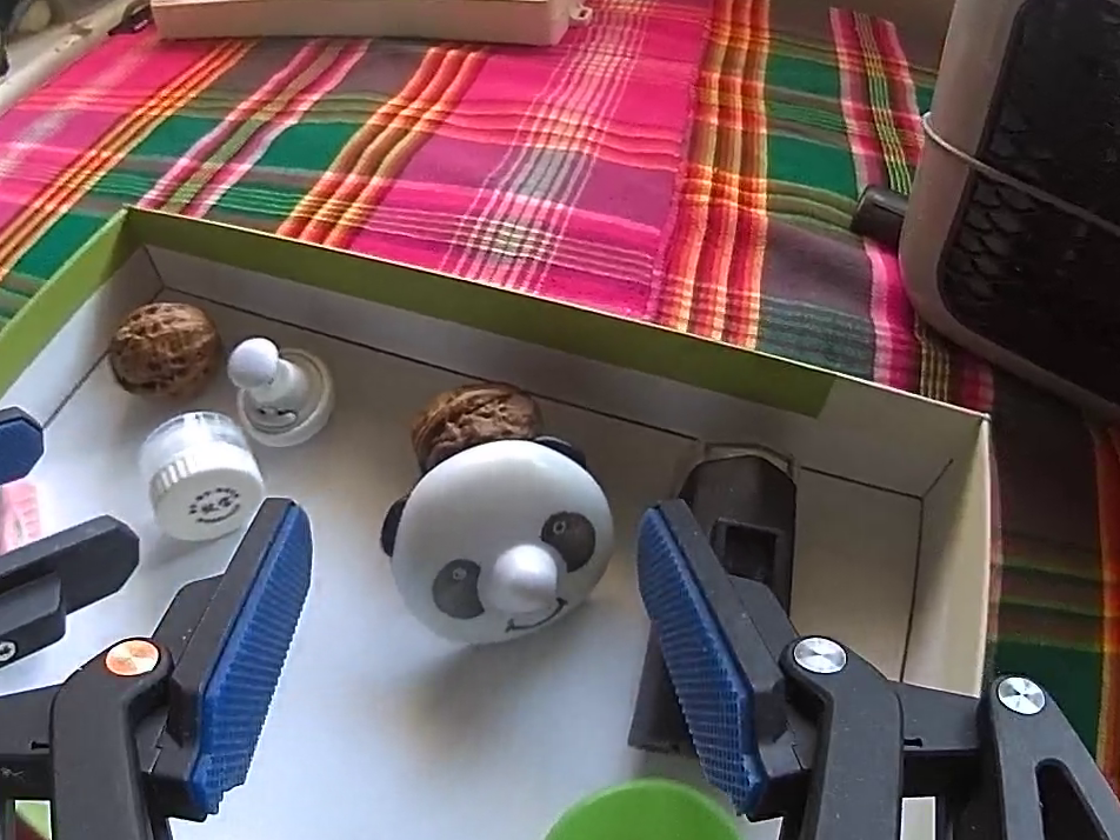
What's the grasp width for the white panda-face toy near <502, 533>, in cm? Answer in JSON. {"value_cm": 4.4}
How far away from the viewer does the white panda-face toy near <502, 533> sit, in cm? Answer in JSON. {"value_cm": 13.3}
